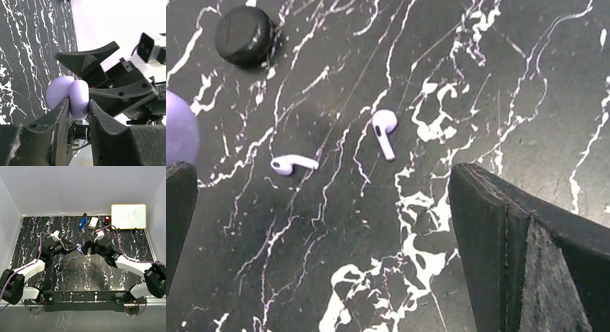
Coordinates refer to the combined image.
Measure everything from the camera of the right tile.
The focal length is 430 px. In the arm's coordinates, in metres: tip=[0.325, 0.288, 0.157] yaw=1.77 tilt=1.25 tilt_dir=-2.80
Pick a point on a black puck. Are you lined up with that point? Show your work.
Black puck: at (247, 37)
Going straight down, the gripper lands at: (413, 216)
Error right in the picture: about -0.115 m
Error up in the picture: about 0.138 m
Picture right, in the arm's axes = (cos(yaw), sin(yaw)) = (cos(1.77), sin(1.77)) = (-0.198, 0.980)
Picture up, in the arm's axes = (-sin(yaw), cos(yaw)) = (-0.980, -0.198)
Move = error right * picture right + error up * picture up = -0.115 * (-0.198, 0.980) + 0.138 * (-0.980, -0.198) = (-0.112, -0.140) m
New position = tip + move = (0.325, 0.288) + (-0.112, -0.140) = (0.213, 0.148) m
Distance to move = sqrt((-0.112)^2 + (-0.140)^2) = 0.179 m
Lined up (within 0.02 m)? 0.179 >= 0.02, so no
